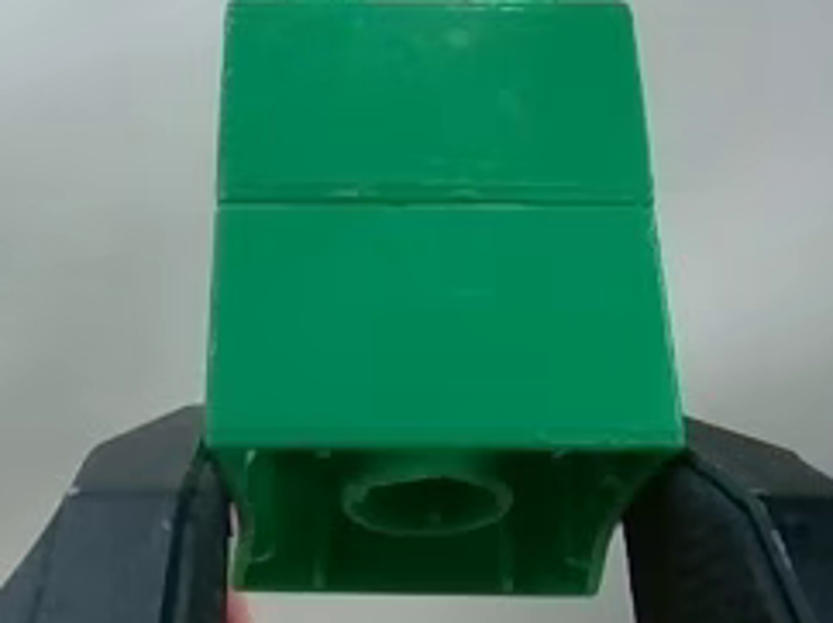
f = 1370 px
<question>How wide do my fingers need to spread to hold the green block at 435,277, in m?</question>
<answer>Close to 0.030 m.</answer>
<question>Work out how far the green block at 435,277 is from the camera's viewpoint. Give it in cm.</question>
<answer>9.0 cm, roughly.</answer>
